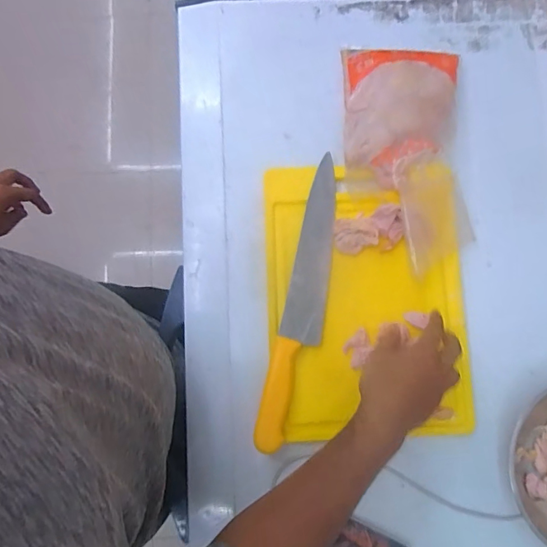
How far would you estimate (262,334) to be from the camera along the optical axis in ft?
1.737

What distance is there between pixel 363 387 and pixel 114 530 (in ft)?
1.007

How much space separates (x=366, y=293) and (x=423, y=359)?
105 millimetres

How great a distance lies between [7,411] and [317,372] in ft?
1.113

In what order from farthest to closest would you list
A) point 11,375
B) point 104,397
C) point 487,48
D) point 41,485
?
point 487,48 → point 104,397 → point 11,375 → point 41,485

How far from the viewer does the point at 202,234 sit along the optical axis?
573mm

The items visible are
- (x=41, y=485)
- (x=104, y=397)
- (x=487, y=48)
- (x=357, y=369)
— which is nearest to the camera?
(x=41, y=485)

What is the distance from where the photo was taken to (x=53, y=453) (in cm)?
24.1

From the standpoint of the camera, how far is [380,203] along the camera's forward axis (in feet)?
1.762

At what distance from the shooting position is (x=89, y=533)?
239 mm

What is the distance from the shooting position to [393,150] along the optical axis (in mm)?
522

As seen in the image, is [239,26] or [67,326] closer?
[67,326]

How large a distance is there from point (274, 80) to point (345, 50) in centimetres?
10.8

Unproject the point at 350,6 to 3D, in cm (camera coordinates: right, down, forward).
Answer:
(11.2, -37.8, 64.2)

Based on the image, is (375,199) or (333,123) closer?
(375,199)

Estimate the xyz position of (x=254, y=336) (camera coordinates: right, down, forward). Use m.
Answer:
(-0.023, 0.080, 0.531)

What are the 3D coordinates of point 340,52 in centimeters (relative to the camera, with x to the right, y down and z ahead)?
(9.7, -31.1, 63.4)

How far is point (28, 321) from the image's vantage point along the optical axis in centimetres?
30.2

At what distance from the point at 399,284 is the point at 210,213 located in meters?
0.262

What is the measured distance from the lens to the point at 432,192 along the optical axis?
523 mm

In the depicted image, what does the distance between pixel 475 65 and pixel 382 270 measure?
0.348 meters

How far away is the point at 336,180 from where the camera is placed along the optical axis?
1.883 ft

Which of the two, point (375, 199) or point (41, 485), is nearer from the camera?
point (41, 485)
